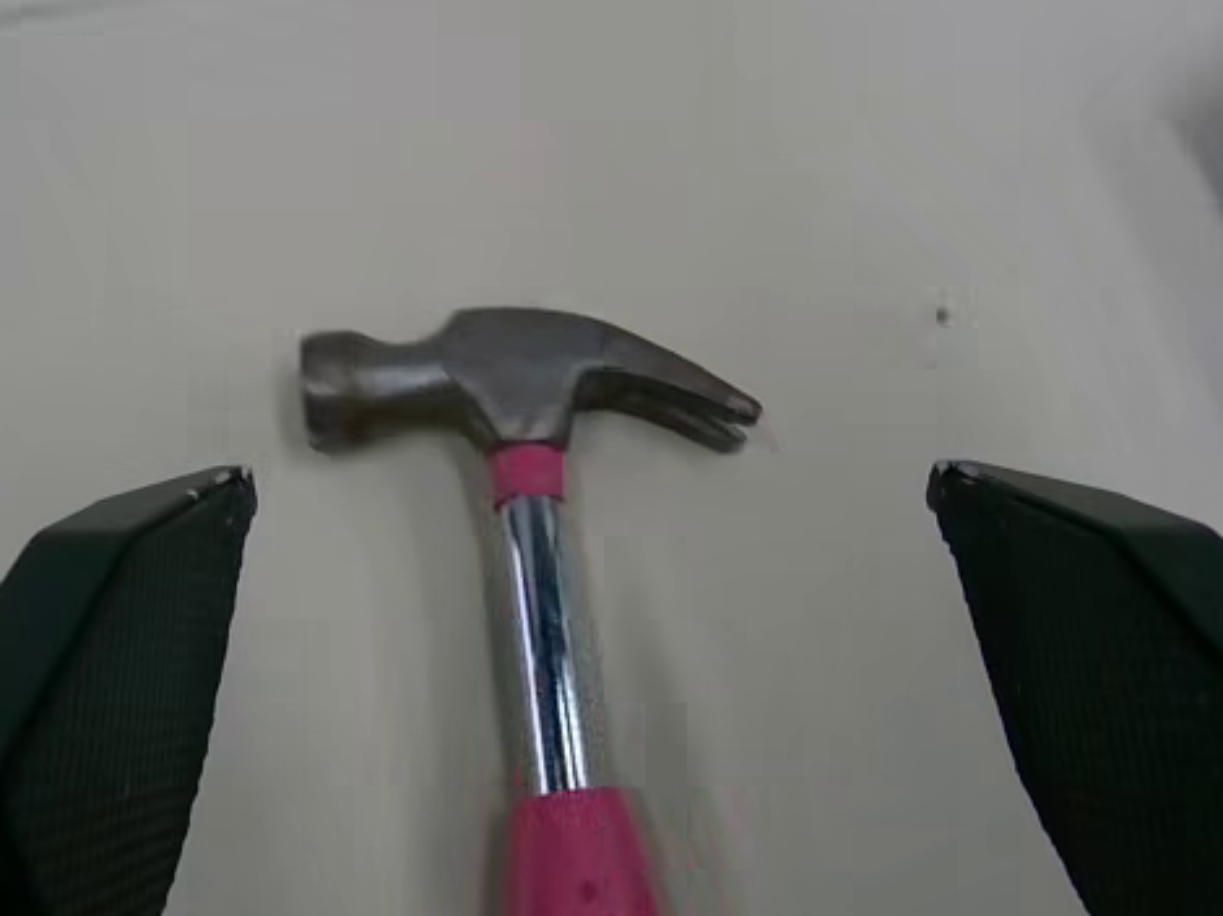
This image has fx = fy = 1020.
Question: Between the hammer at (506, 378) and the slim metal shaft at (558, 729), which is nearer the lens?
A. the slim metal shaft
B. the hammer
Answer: A. the slim metal shaft

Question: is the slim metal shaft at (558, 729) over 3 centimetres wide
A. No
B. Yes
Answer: A. No

